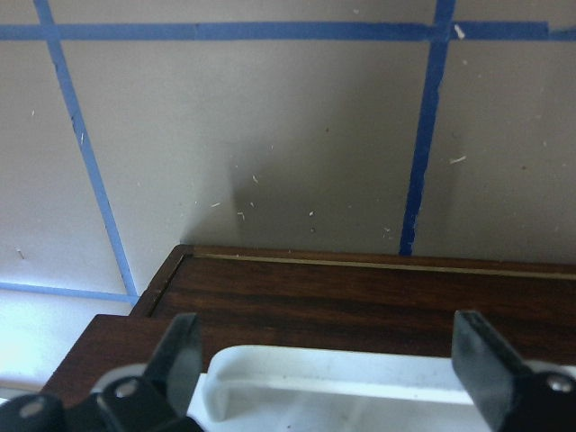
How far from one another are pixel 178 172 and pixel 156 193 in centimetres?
2.9

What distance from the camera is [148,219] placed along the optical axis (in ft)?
1.110

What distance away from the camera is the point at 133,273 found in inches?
14.79

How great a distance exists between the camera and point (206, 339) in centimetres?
26.0

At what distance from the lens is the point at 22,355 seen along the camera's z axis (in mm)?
474

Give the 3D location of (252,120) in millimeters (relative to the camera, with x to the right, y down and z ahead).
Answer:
(-28, -63, 279)

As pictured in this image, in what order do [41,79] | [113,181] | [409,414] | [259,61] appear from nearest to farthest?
1. [409,414]
2. [259,61]
3. [41,79]
4. [113,181]

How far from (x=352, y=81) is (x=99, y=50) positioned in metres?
0.163

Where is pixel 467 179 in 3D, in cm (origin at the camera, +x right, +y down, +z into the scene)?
(11.4, -2.3, 27.8)

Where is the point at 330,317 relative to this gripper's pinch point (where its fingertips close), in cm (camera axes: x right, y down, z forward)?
(1.1, 2.7, 11.3)

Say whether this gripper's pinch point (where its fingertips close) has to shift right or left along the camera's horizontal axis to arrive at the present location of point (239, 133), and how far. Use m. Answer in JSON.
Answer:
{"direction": "left", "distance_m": 0.049}

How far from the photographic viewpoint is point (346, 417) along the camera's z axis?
0.184 meters

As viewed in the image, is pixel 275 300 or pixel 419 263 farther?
pixel 419 263

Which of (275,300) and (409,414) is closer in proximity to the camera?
(409,414)

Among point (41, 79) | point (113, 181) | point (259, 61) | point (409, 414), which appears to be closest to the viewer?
point (409, 414)

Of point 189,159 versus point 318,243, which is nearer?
point 189,159

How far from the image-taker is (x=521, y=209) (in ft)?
0.929

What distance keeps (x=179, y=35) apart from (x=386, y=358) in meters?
0.217

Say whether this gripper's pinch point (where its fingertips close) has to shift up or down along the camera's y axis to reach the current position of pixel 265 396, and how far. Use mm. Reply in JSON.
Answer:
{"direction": "down", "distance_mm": 43}

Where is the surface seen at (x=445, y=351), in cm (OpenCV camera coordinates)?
(8.7, 8.0, 24.5)

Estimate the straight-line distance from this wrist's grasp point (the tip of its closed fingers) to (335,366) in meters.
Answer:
0.042

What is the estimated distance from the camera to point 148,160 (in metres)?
0.309

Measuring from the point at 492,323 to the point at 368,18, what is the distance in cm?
19.7

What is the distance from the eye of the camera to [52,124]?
30.5 centimetres

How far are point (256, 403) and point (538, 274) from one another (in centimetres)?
21.9

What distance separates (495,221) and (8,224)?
39.8 cm

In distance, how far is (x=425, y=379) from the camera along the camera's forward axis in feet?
0.596
